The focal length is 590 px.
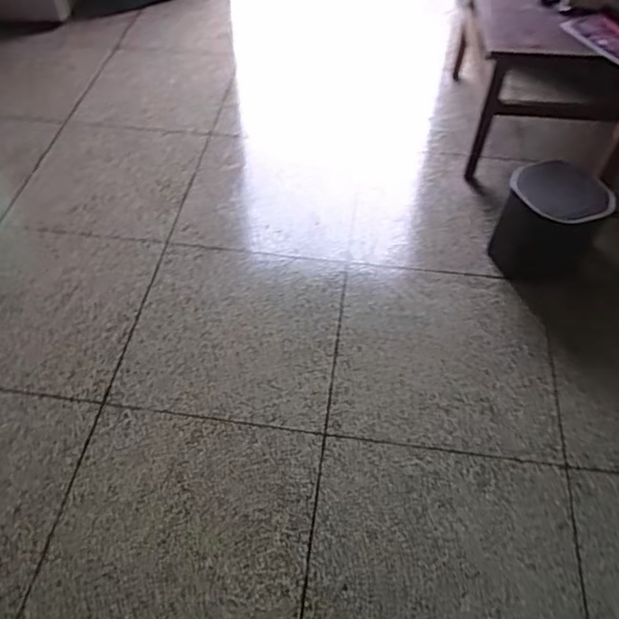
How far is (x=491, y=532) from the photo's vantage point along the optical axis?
1292 mm

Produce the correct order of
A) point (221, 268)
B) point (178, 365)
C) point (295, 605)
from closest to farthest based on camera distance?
1. point (295, 605)
2. point (178, 365)
3. point (221, 268)

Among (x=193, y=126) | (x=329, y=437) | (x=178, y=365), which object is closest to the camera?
(x=329, y=437)

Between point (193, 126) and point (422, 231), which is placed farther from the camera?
point (193, 126)

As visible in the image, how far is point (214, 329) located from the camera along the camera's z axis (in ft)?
5.455

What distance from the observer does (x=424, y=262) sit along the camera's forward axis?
6.124 feet

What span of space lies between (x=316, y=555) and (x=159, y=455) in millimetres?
448

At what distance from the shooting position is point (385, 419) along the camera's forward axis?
147.5cm

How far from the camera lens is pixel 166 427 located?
56.70 inches

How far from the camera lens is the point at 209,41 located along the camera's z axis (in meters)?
2.642

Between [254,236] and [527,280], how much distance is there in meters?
0.846

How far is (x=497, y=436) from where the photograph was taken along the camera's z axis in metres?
1.449

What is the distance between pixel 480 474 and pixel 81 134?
189.6cm

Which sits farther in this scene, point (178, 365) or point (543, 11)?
point (543, 11)

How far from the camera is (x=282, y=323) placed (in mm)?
1684

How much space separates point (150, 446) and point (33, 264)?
29.90 inches

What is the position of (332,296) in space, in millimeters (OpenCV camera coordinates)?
(65, -34, 1756)

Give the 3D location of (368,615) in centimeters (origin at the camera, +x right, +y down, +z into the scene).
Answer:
(12.2, 62.8, 116.7)

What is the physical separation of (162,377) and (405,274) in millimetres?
794

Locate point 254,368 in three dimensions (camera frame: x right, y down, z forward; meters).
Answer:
(-0.149, 0.160, 1.569)

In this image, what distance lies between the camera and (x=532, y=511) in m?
1.328

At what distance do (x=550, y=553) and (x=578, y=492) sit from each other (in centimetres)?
17.0

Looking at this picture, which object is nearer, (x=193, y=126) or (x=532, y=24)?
(x=532, y=24)
